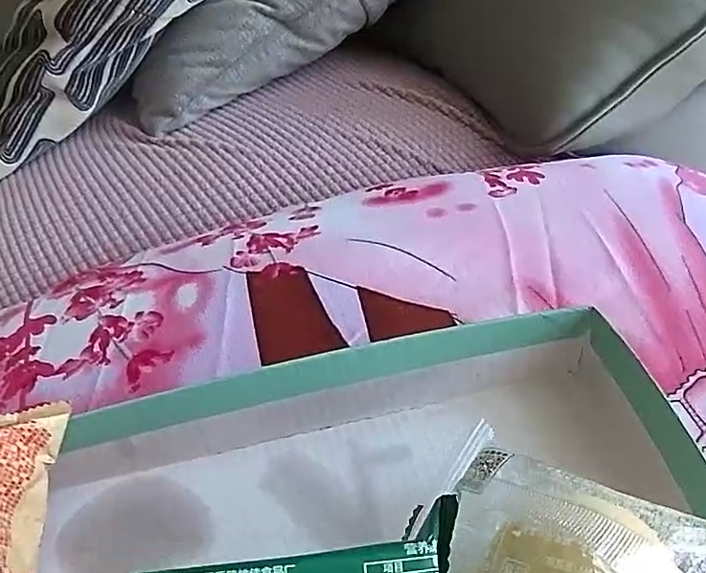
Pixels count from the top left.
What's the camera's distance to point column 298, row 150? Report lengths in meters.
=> 0.387 meters
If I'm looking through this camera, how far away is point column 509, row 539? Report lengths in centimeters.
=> 11.6 centimeters
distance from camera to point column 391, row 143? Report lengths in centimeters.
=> 39.6 centimeters
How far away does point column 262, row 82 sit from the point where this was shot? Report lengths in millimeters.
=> 446 millimeters
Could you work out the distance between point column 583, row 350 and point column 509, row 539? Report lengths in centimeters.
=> 10.6 centimeters
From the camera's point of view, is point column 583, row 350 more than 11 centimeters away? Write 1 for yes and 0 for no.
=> 1
